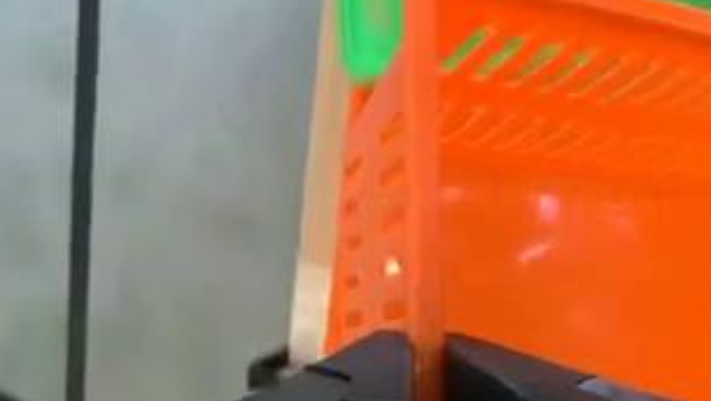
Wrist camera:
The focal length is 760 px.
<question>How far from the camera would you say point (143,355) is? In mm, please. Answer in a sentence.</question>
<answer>Relative to the camera, point (143,355) sits at a depth of 1759 millimetres.</answer>
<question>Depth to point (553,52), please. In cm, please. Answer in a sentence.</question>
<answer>Looking through the camera, point (553,52) is about 14.8 centimetres away.</answer>
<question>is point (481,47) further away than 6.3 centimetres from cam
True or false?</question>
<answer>true</answer>
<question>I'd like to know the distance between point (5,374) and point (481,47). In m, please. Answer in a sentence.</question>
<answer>The straight-line distance between point (5,374) and point (481,47) is 2.177 metres.</answer>
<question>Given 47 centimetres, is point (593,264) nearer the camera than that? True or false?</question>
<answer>true</answer>
